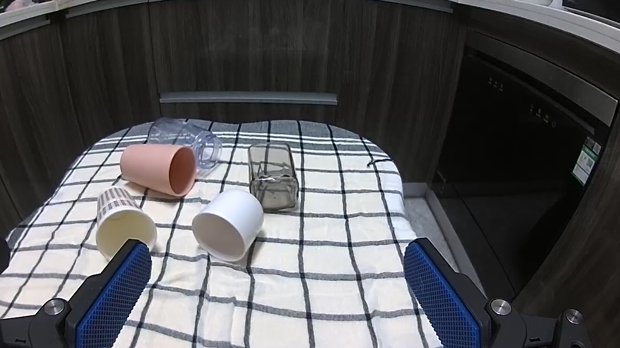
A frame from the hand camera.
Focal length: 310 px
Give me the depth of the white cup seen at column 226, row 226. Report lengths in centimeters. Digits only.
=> 30.8
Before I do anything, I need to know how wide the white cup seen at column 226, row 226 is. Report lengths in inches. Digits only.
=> 3.3
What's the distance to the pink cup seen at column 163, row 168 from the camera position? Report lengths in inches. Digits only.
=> 16.0
